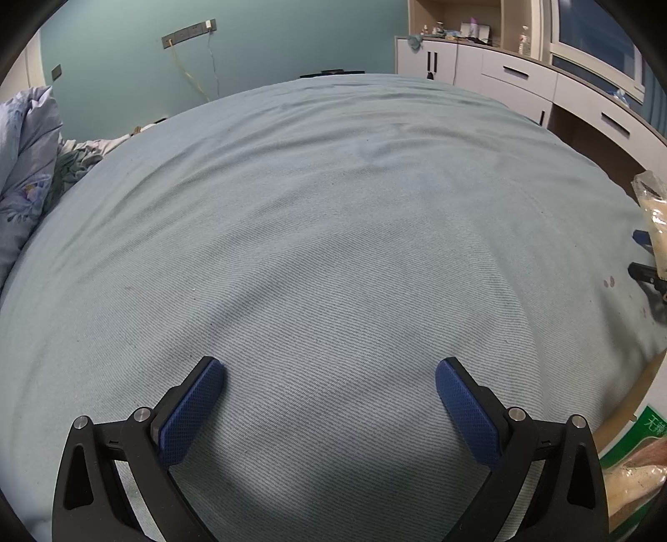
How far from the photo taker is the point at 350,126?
0.873 feet

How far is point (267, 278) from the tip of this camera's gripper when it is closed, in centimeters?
5.0

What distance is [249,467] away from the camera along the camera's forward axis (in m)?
0.076

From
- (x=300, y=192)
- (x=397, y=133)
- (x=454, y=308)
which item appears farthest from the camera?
(x=397, y=133)

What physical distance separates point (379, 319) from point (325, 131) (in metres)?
0.242

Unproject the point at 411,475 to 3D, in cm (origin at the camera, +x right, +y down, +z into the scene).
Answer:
(3.0, 6.9, 7.2)

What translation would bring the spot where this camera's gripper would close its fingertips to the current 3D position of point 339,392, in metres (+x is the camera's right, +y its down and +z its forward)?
(0.004, 0.007, -0.036)

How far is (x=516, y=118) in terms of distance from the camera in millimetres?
358

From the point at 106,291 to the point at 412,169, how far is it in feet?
0.859

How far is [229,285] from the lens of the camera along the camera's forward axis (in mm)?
129

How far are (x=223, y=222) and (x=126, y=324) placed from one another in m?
0.094

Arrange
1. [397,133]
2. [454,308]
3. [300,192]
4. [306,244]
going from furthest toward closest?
[397,133] > [300,192] > [306,244] > [454,308]

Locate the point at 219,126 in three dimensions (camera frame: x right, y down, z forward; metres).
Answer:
(-0.178, -0.261, 0.335)

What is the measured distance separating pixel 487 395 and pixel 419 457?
34 millimetres

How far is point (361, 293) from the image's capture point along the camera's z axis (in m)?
0.122

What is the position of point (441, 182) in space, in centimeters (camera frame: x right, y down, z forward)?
(9.1, -8.3, 18.3)

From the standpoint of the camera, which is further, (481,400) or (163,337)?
(163,337)

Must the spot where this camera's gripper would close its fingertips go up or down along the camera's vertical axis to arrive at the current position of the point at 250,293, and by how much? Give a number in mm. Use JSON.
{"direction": "up", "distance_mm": 31}

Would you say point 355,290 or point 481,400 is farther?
point 355,290

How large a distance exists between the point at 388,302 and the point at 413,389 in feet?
0.140

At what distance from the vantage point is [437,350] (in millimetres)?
102

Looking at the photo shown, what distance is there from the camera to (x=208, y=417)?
0.088 m

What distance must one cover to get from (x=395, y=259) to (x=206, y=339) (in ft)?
0.340

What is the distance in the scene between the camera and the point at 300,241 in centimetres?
14.6

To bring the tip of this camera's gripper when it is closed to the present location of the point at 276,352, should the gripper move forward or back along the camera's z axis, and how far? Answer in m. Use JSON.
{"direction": "back", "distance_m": 0.025}

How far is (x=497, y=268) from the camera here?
0.126 metres

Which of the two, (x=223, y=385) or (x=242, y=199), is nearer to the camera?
(x=223, y=385)
